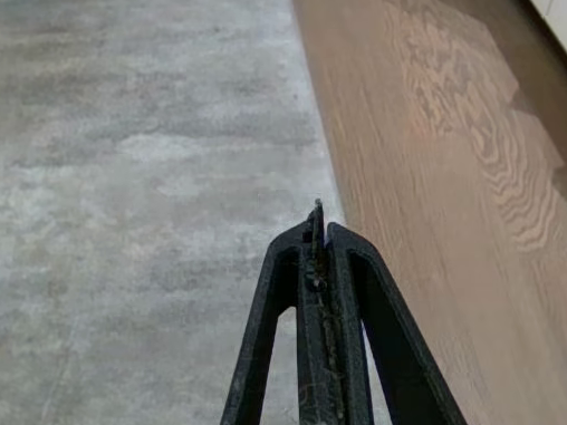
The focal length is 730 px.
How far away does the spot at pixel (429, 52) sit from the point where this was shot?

Roughly 1.571m.

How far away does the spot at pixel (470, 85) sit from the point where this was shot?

Roughly 1.489m.

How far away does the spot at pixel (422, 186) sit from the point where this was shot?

Roughly 1.272m.

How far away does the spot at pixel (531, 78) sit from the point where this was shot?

Roughly 1.511m.

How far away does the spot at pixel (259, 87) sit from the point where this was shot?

Roughly 1.464m.

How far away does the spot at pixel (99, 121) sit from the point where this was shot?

Roughly 1.379m.

